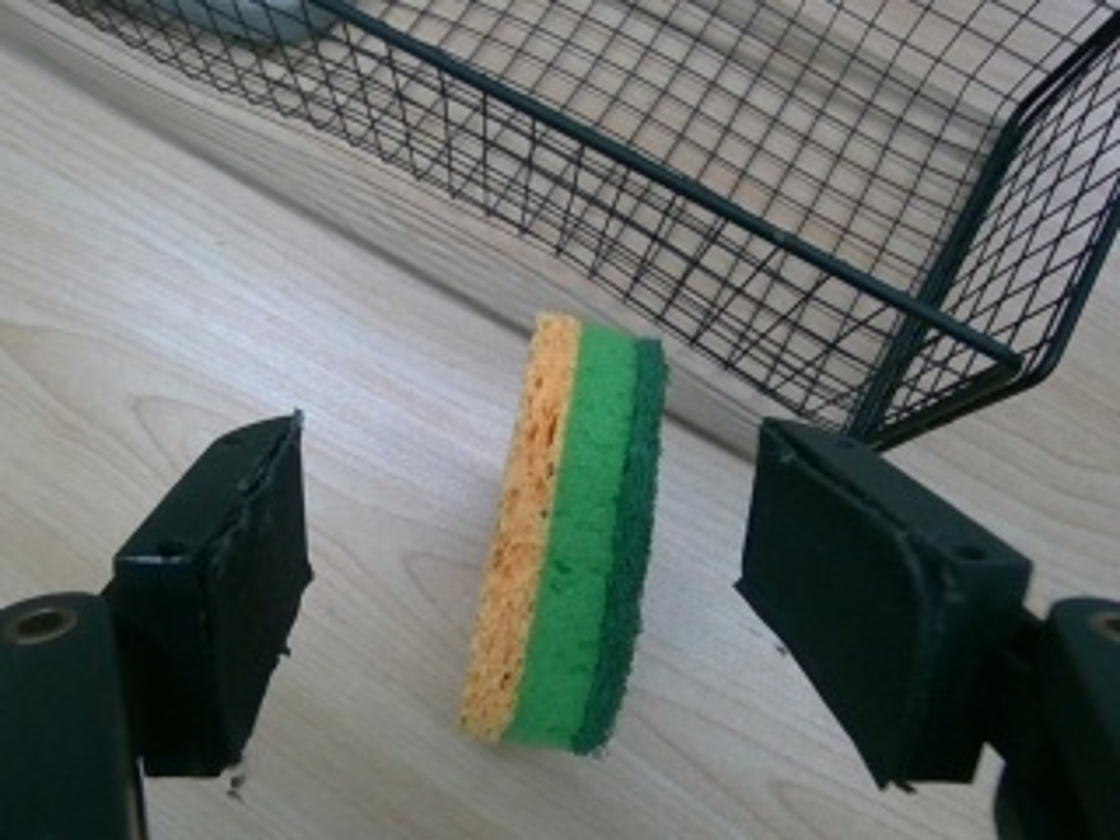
Q1. Planning a pinch grasp: is the sponge narrower than the 0.5 inches finger gap? Answer yes or no.
A1. no

Q2. Give me a length estimate for the sponge.
A2. approximately 2.9 inches

Q3. For the sponge and the basket, whose distance to the camera is larger?
A3. the basket

